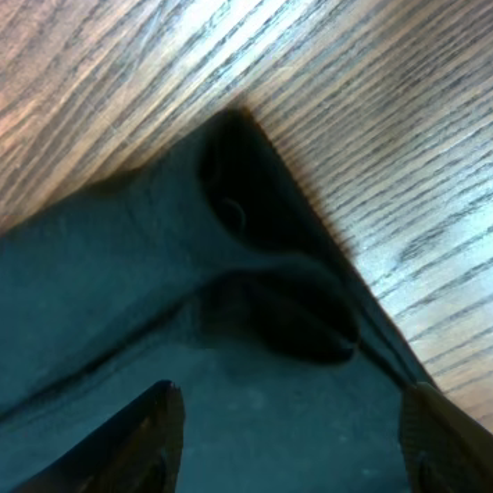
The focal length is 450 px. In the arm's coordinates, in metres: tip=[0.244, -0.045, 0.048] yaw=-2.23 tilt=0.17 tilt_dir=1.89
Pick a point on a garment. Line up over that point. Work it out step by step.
Garment: at (178, 279)
Going straight down, the gripper lands at: (308, 256)
Error right in the picture ≈ -0.044 m
Error up in the picture ≈ -0.012 m
Picture right, in the arm's axes = (cos(yaw), sin(yaw)) = (cos(-2.23), sin(-2.23)) = (-0.612, -0.790)
Picture up, in the arm's axes = (-sin(yaw), cos(yaw)) = (0.790, -0.612)
Move = error right · picture right + error up · picture up = -0.044 · (-0.612, -0.790) + (-0.012) · (0.790, -0.612) = (0.017, 0.042) m
New position = tip + move = (0.244, -0.045) + (0.017, 0.042) = (0.261, -0.003) m
Distance to move = √(0.017² + 0.042²) = 0.045 m
Already lined up (within 0.02 m)? 0.045 ≥ 0.02, so no
